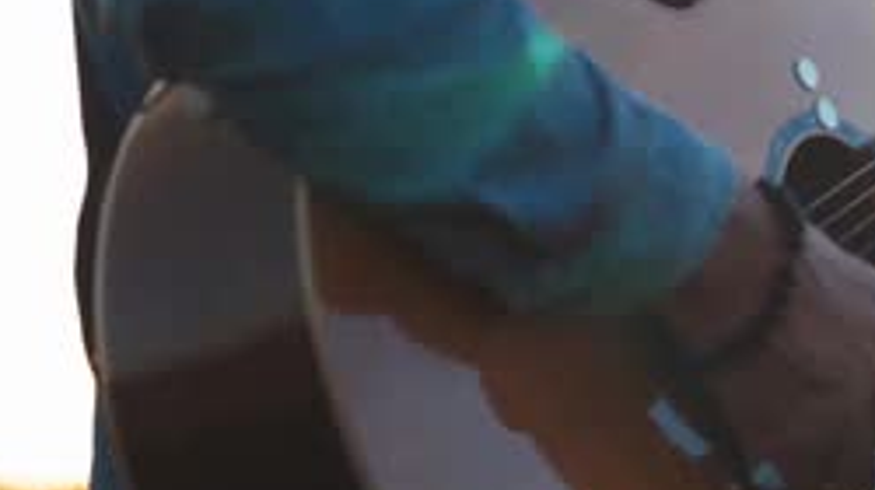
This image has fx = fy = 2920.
- If you measured the beaded bracelet with a tape, what would you get along its longest side? (Unit: feet)
= 0.3
- What distance separates the guitar sound hole from the camera? (Unit: feet)
= 5.2
- What is the direct line distance between the beaded bracelet at column 771, row 295 and the guitar sound hole at column 859, row 204? (Unit: feet)
= 0.9
